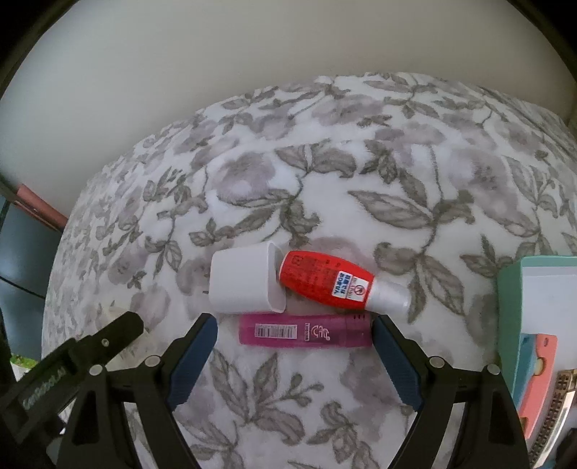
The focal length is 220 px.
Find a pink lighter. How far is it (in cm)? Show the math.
Pixel: (287, 331)
Edges: (305, 315), (305, 347)
Apparent size = 347 - 315 = 32 px
True size: about 1.8 cm
Depth = focal length * true size / apparent size = 220 * 1.8 / 32 = 12.4 cm
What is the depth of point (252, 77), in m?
0.271
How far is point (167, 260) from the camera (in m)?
0.187
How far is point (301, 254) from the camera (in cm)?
12.7
